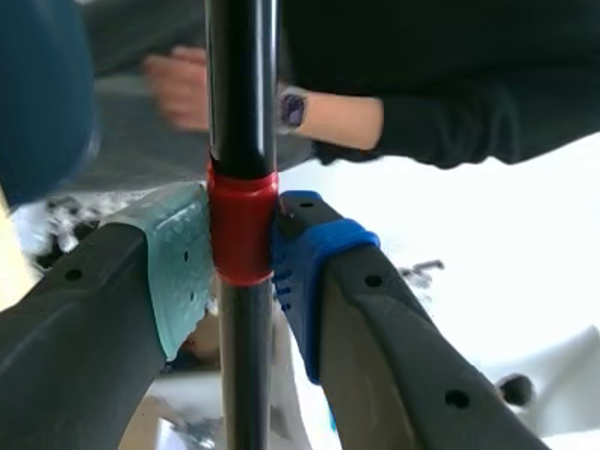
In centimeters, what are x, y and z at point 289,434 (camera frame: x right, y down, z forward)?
(-4.1, 78.8, 227.1)

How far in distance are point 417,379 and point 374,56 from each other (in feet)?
2.827

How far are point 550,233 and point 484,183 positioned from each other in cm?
57.0

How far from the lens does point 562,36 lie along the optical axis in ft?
2.702

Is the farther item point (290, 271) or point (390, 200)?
point (390, 200)

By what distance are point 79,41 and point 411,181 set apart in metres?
1.678

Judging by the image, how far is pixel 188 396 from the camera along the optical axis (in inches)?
89.70

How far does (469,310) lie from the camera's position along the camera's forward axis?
2510 millimetres

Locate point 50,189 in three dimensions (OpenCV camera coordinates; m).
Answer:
(-0.241, -0.035, 0.567)

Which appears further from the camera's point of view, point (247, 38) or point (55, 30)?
point (55, 30)

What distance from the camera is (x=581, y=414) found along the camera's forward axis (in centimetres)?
231.1

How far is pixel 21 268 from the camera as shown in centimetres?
54.6

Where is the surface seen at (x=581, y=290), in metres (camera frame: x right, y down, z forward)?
(1.162, 0.271, 2.456)

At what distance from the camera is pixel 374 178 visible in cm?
210.4

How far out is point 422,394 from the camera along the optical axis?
2.61 inches

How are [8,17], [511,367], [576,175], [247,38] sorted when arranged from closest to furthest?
1. [247,38]
2. [8,17]
3. [576,175]
4. [511,367]

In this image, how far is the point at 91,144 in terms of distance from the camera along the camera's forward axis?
58.4 centimetres

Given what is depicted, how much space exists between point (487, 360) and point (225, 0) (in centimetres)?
253.3

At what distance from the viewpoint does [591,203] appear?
2.386 m

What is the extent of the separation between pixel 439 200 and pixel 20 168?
187.0cm

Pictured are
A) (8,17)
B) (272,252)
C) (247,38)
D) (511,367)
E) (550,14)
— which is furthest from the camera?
(511,367)

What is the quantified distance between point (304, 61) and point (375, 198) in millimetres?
1318

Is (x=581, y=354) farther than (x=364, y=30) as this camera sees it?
Yes
